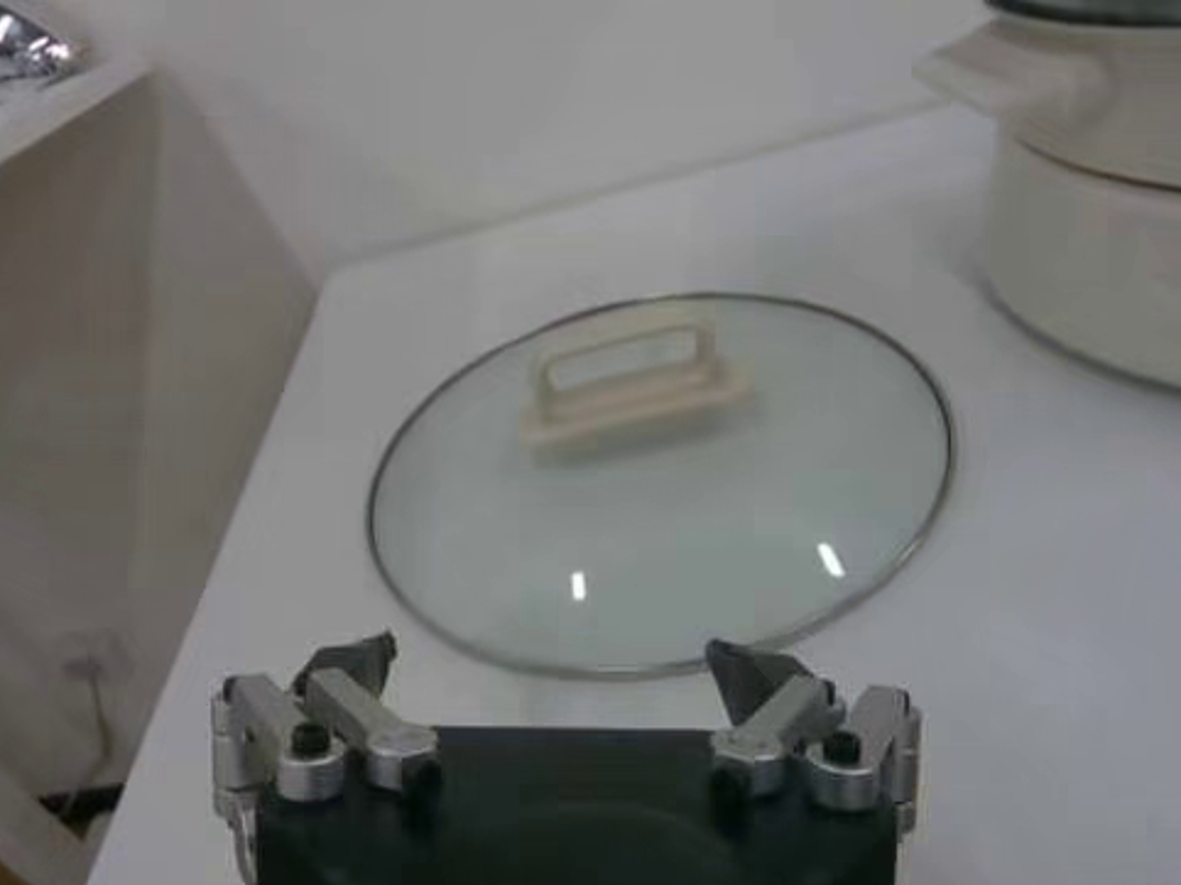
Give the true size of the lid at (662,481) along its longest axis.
~27.3 cm
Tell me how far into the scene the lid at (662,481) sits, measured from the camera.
~37.6 cm
